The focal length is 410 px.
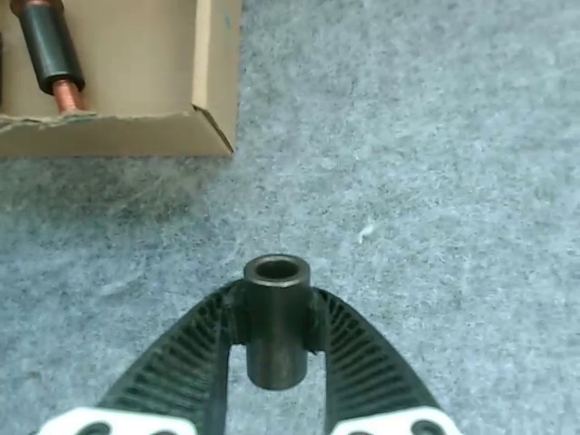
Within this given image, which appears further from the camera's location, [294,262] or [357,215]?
[357,215]

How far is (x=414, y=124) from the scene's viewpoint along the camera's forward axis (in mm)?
184

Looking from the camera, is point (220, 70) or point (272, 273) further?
point (220, 70)

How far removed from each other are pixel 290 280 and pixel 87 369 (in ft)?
0.393

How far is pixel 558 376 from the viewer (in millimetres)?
168

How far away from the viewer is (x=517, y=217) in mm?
177

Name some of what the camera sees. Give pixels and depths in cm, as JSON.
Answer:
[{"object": "upright sleeve", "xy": [274, 327], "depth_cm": 11.2}, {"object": "cardboard box", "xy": [218, 54], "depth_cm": 15.0}]

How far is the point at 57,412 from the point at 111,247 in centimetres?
7.3

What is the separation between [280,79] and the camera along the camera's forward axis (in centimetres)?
18.9

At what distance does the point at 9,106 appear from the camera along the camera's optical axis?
0.625ft

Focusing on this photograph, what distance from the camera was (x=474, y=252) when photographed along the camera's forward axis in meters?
0.175

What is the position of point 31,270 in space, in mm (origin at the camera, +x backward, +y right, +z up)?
(-182, -120, -23)

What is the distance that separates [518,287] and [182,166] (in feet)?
0.509

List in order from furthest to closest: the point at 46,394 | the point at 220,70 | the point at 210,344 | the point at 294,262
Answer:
the point at 46,394 > the point at 220,70 > the point at 294,262 > the point at 210,344

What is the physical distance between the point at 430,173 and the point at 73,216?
0.527 feet

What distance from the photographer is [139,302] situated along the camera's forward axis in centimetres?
17.8

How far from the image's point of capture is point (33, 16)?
17.7 centimetres

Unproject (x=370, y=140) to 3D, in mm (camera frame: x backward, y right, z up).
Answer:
(-184, 31, 35)
